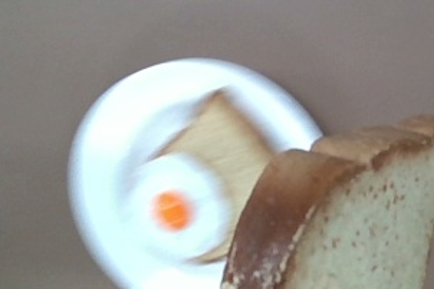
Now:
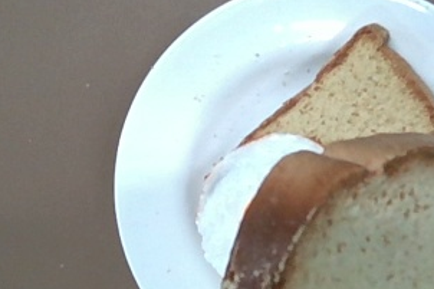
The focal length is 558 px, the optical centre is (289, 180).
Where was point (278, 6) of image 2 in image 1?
[167, 75]
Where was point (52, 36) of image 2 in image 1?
[40, 83]
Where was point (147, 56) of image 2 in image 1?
[99, 97]
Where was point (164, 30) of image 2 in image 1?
[109, 80]
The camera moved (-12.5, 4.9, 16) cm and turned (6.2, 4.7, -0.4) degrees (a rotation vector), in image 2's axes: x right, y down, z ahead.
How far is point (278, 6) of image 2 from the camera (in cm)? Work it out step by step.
In image 1: (167, 75)
Lens distortion: small
Corrected for the turn = (167, 75) rotated by (-6.2, -4.7, 0.4) degrees = (121, 134)
Disparity in x = 121 - 278 = -157 px
Pixels from centre = 121 - 289 = -168 px
Depth = (focal length × move right - pixels from centre × move ahead) / disparity = (558 × (-12.5) - (-168) × 16) / (-157) = (-6975 - (-2688)) / (-157) = -4287 / (-157) = 27.3 cm
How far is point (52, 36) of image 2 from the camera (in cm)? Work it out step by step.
In image 1: (40, 83)
Lens distortion: small
Corrected for the turn = (40, 83) rotated by (-6.2, -4.7, 0.4) degrees = (-13, 140)
Disparity in y = 140 - 36 = 104 px
Pixels from centre = 140 - 180 = -40 px
Depth = (focal length × move down - pixels from centre × move ahead) / disparity = (558 × 4.9 - (-40) × 16) / 104 = (2734.2 - (-640)) / 104 = 3374.2 / 104 = 32.4 cm
